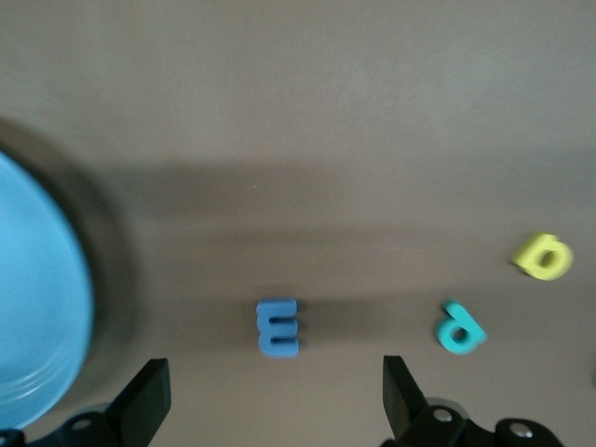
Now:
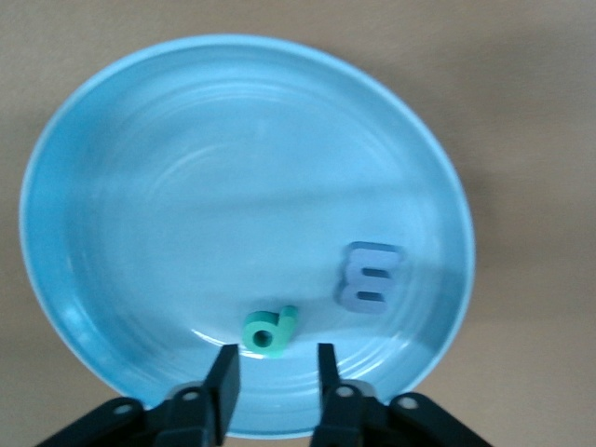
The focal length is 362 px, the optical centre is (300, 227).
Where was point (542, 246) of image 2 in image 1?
[181, 281]
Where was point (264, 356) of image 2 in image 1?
out of view
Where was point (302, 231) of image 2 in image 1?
out of view
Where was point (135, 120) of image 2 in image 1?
out of view
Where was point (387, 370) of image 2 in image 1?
[56, 379]
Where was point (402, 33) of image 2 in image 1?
[43, 112]
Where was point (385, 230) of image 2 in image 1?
[48, 257]
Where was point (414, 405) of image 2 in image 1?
on the gripper
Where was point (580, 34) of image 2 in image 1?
[168, 127]
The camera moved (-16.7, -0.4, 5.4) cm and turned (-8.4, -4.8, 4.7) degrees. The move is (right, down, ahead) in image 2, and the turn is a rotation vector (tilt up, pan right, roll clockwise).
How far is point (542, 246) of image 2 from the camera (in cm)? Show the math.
Match in image 1: (181, 281)
Lens distortion: small
Corrected for the turn = (181, 281) rotated by (8.4, 4.8, -4.7) degrees = (218, 235)
Shift in x = 218 - 542 = -324 px
Pixels from centre = 218 - 300 = -82 px
Depth = (focal length × move right - pixels from centre × move ahead) / shift = (362 × (-16.7) - (-82) × 5.4) / (-324) = (-6045.4 - (-442.8)) / (-324) = -5602.6 / (-324) = 17.3 cm
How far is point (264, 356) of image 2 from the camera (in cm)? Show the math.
Match in image 1: out of view, so can't triangulate
Depth ≈ 19.9 cm
